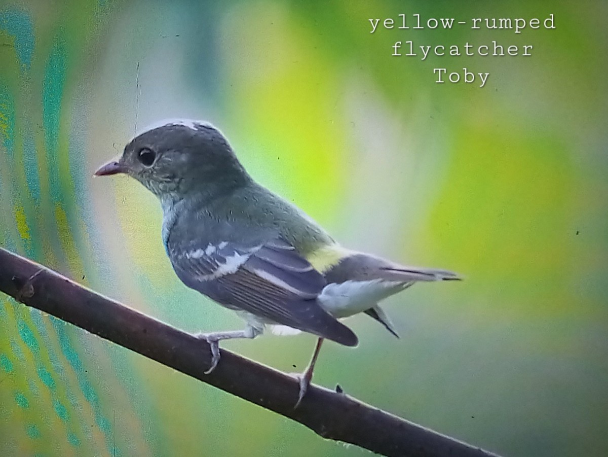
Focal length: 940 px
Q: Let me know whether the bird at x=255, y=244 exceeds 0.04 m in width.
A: yes
